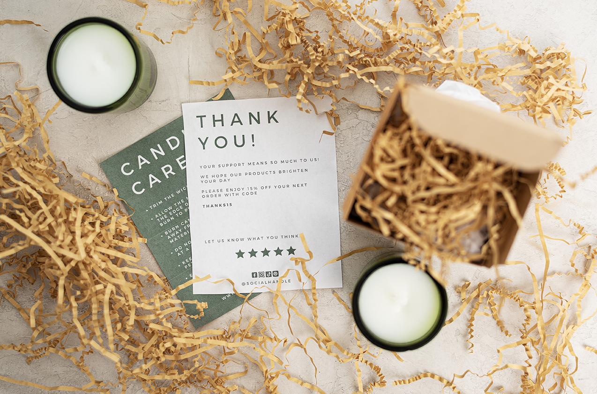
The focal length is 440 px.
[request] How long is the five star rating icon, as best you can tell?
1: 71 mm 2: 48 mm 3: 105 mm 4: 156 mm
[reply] 2
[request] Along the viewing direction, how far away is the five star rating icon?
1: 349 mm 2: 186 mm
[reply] 1
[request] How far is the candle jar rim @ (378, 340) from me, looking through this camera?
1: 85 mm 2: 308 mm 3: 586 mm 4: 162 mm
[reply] 2
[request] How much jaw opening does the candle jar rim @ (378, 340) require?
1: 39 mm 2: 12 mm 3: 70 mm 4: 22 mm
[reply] 3
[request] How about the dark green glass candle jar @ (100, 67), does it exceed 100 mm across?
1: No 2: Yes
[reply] 1
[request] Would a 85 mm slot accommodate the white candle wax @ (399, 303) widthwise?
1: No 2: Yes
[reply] 2
